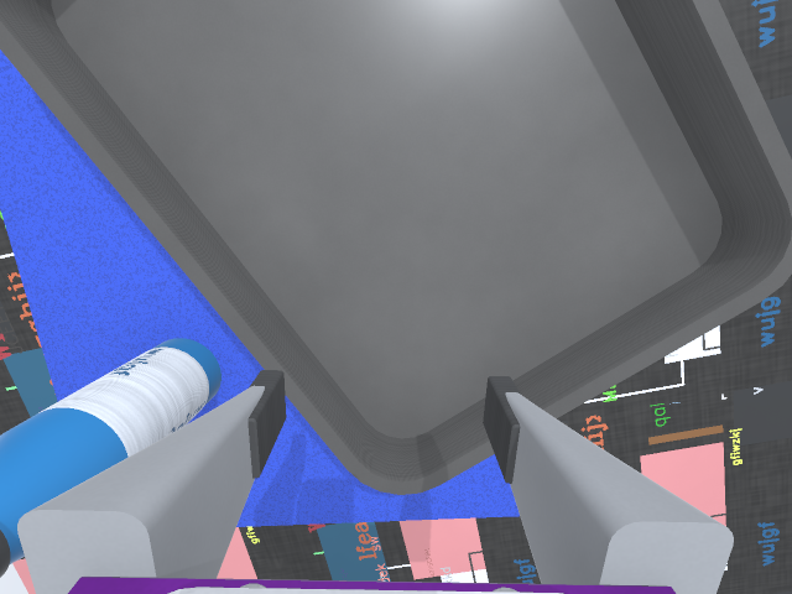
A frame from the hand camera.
The side offset from the fingertips to the bottle located at (100, 428) works out to 10.8 cm to the left.
Centering the claw on the tray located at (431, 192) means moving it 2.2 cm to the right and 6.0 cm up.
The forward offset of the bottle located at (100, 428) from the gripper's fingertips along the approach axis is 2.0 cm.
Measured at the fingertips, my distance to the surface at (238, 293) is 10.5 cm.
Looking down the gripper's axis, the fingertips are behind the tray located at (431, 192) by 9.8 cm.
